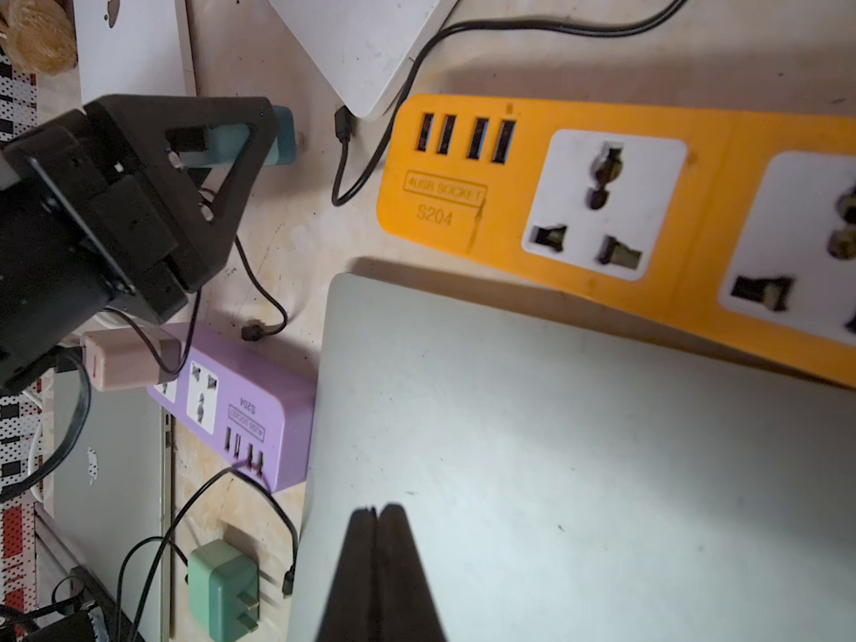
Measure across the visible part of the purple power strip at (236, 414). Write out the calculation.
True span: about 5.8 cm
Edge pixels: (214, 449), (271, 360)
Span in pixels = sqrt((271 - 214)^2 + (449 - 360)^2) = 106 px
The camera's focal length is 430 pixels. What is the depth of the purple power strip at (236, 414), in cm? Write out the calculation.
Depth = focal length * true span / span in pixels = 430 * 5.8 / 106 = 23.5 cm
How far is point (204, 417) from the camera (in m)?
0.26
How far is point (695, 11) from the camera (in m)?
0.13
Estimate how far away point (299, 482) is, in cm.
23.0
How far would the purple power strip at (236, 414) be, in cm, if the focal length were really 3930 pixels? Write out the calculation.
Depth = focal length * true span / span in pixels = 3930 * 5.8 / 106 = 215.0 cm
